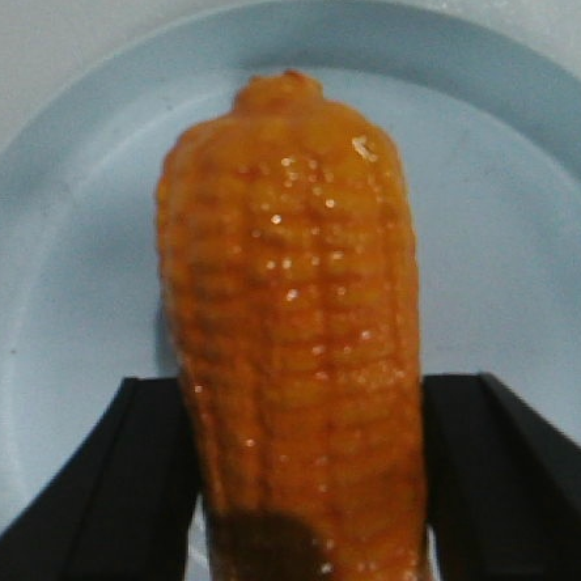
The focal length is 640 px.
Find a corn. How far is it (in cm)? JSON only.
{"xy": [285, 241], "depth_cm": 9.6}
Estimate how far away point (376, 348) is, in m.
0.100
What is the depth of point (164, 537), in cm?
8.4
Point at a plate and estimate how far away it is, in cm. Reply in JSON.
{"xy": [568, 257], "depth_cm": 15.8}
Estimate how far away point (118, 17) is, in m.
0.159
